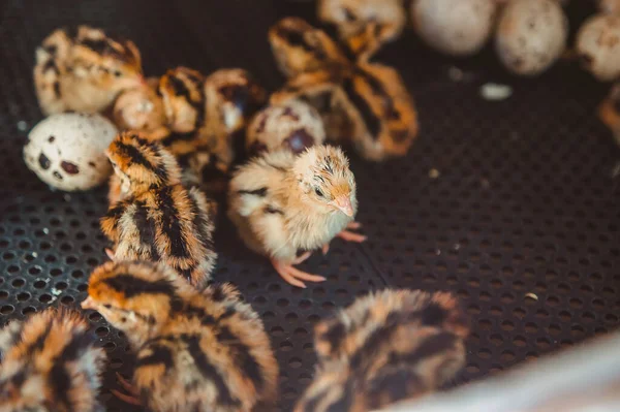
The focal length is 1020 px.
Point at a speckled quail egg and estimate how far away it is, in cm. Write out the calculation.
Location: (70, 150)
Edges: (24, 158), (113, 138)
Size in pixels = √((113 − 24)² + (158 − 138)²) = 91 px
Actual size ≈ 3.1 cm
Distance = focal length × actual size ÷ size in pixels = 1020 × 3.1 ÷ 91 = 34.7 cm
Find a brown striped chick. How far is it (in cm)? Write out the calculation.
Location: (159, 211)
Edges: (118, 136), (200, 285)
Size in pixels = √((200 − 118)² + (285 − 136)²) = 170 px
Actual size ≈ 5.3 cm
Distance = focal length × actual size ÷ size in pixels = 1020 × 5.3 ÷ 170 = 31.8 cm
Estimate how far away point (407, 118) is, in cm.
36.6
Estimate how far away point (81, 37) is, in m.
0.371
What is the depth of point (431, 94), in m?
0.405
